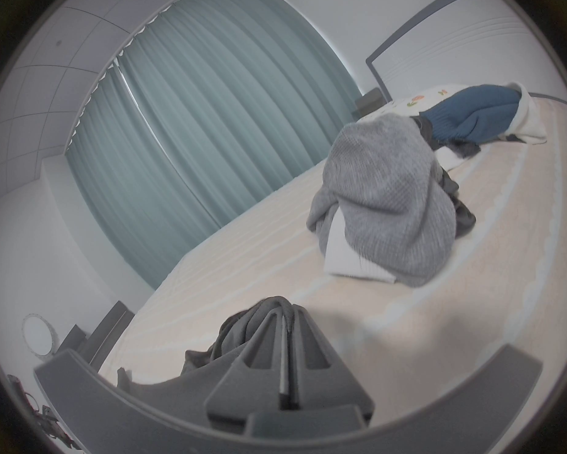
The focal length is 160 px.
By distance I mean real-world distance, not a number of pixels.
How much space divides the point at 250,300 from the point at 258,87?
1.436m

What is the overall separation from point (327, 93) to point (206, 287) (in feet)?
5.100

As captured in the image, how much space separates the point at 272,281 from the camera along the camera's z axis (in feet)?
0.767

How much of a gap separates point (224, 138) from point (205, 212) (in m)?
0.681

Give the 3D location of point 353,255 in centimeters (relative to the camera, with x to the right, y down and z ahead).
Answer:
(6.7, 2.7, 14.2)

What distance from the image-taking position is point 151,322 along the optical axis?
386mm

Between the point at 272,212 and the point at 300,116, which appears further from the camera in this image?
the point at 300,116

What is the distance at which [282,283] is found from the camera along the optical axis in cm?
21.7

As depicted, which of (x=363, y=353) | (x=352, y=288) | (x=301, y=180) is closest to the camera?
(x=363, y=353)

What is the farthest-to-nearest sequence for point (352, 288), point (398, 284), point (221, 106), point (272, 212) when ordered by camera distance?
1. point (221, 106)
2. point (272, 212)
3. point (352, 288)
4. point (398, 284)

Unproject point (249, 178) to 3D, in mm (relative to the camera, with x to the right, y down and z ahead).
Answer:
(-286, -401, 1269)

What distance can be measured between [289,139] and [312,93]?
44.7 centimetres

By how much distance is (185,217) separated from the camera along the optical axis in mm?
1385

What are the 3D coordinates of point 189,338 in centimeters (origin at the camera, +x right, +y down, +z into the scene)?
(-16.6, 19.7, 21.9)

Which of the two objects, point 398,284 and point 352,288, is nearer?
point 398,284

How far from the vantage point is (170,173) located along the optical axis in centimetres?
121.6

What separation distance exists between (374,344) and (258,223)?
52.3cm

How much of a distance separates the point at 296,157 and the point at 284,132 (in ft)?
0.729

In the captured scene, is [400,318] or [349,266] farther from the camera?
[349,266]

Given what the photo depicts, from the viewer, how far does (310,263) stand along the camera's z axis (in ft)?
0.711

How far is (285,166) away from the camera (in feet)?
4.067

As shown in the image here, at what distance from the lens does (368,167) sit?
0.138m

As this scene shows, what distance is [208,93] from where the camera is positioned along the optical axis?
97.3 centimetres
